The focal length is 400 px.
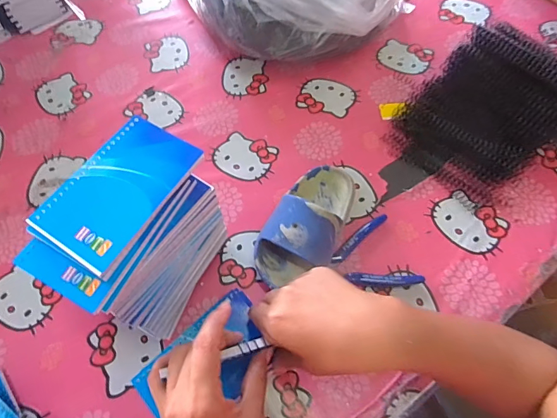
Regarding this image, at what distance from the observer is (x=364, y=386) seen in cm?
42.5

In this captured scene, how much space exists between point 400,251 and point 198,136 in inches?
12.06

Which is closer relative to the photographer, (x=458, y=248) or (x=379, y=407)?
(x=379, y=407)

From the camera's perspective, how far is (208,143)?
551mm

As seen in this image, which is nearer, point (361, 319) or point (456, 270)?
point (361, 319)

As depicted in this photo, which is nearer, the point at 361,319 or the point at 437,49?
the point at 361,319

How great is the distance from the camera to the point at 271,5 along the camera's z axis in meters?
0.528

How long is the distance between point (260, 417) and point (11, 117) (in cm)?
55.0

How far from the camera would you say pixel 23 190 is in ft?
1.647

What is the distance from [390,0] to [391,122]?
16.5 cm

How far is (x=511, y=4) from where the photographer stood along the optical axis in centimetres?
71.8

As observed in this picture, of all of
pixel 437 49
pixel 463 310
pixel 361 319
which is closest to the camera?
pixel 361 319

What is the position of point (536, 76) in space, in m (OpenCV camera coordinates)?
(0.325, -0.170, 0.532)

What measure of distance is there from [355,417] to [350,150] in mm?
320

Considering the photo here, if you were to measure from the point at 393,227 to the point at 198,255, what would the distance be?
0.810 ft

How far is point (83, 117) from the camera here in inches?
22.13

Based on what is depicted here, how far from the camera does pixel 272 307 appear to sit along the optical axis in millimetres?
317

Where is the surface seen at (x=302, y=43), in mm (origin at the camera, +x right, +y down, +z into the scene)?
(32, -229, 542)

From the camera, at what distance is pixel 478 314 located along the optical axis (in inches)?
18.24

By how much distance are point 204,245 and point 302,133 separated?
0.804 ft

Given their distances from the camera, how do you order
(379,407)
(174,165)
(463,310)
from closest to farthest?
(174,165), (379,407), (463,310)

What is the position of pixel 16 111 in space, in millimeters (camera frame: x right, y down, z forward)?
(-402, -149, 562)

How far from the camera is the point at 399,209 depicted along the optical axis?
0.520 metres
